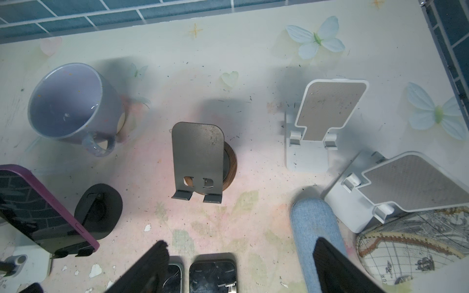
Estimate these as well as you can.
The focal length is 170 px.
Need the left-right offset of the grey sheet-metal phone stand located at [197, 139] wrt the fingertips. Roughly is fine. Left 0.05 m.
How much more must the gripper move forward for its fingers to be level with the grey sheet-metal phone stand located at [197, 139]? Roughly is fine. 0.13 m.
